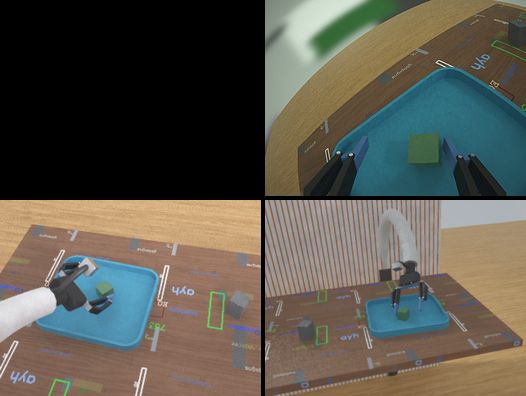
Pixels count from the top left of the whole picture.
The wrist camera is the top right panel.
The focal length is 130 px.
**Is the block @ (517, 33) more than 4.6 in from where the picture was taken? Write 1 for yes and 0 for no.**
1

**How far is the surface at (359, 71) from me, looking through this camera? [inches]**
84.1 in

**Work out how far the tray @ (468, 128) is from the camera's viewpoint. [inches]**
6.4 in

**Tell which is farther away: the surface at (423, 151) or the surface at (382, 65).**
the surface at (382, 65)

**I'd like the distance from the camera to the cube @ (425, 150). [inches]**
5.4 in

**Which one is less deep in the scene, the surface at (332, 97) or the surface at (486, 27)?**
the surface at (486, 27)

